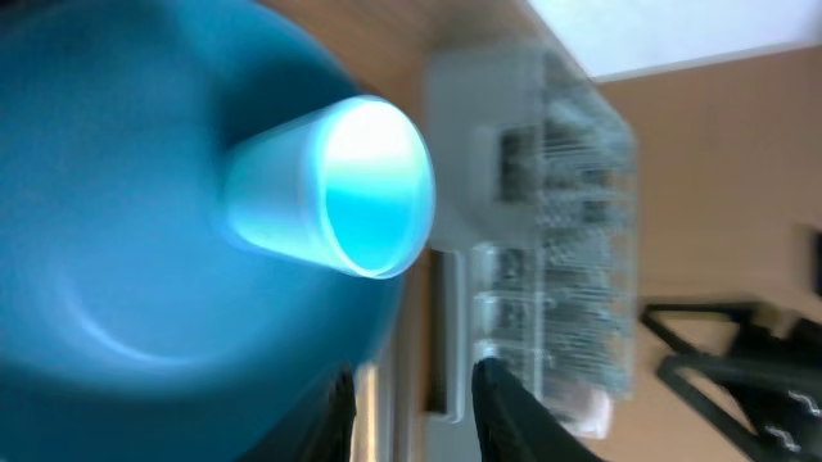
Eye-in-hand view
Prompt: Does the cup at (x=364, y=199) lie closer than 4 inches to the tips of the claw? Return a boolean.
Response: false

